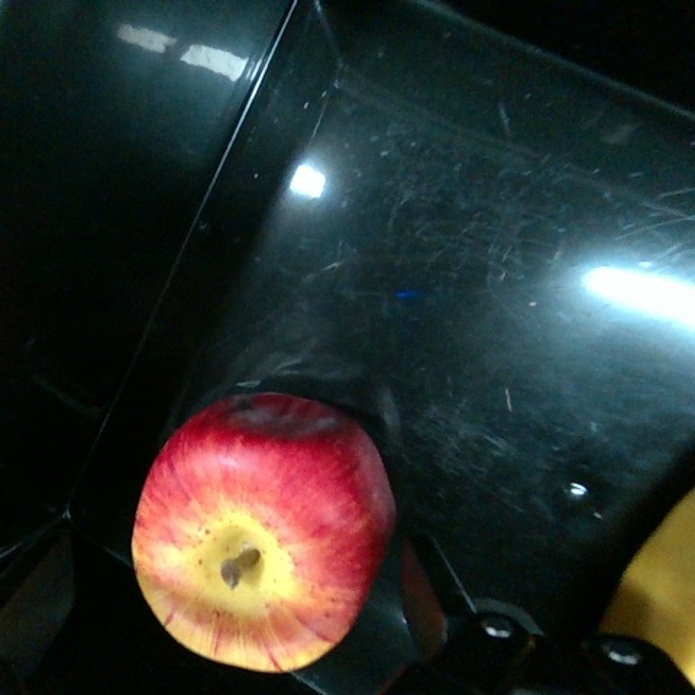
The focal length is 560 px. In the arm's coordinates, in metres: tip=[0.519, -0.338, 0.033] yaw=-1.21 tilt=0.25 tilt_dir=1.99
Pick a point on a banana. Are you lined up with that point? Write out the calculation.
Banana: at (681, 594)
Going straight down, the gripper lands at: (237, 565)
Offset right in the image ≈ 0.118 m
Offset up in the image ≈ -0.002 m
Image right, in the arm's axes = (cos(yaw), sin(yaw)) = (cos(-1.21), sin(-1.21)) = (0.353, -0.936)
Image up, in the arm's axes = (-sin(yaw), cos(yaw)) = (0.936, 0.353)
Move = offset right · image right + offset up · image up = 0.118 · (0.353, -0.936) + (-0.002) · (0.936, 0.353) = (0.040, -0.111) m
Target = tip + move = (0.519, -0.338) + (0.040, -0.111) = (0.559, -0.449) m
Length of the move = √(0.040² + (-0.111)²) = 0.118 m
Lined up (within 0.02 m)? 0.118 ≥ 0.02, so no
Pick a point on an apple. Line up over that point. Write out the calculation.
Apple: at (264, 529)
Going straight down, the gripper lands at: (237, 565)
Offset right in the image ≈ 0.017 m
Offset up in the image ≈ 0.025 m
Image right, in the arm's axes = (cos(yaw), sin(yaw)) = (cos(-1.21), sin(-1.21)) = (0.353, -0.936)
Image up, in the arm's axes = (-sin(yaw), cos(yaw)) = (0.936, 0.353)
Move = offset right · image right + offset up · image up = 0.017 · (0.353, -0.936) + 0.025 · (0.936, 0.353) = (0.029, -0.007) m
Target = tip + move = (0.519, -0.338) + (0.029, -0.007) = (0.548, -0.345) m
Length of the move = √(0.029² + (-0.007)²) = 0.030 m
Lined up already (within 0.02 m)? 0.030 ≥ 0.02, so no
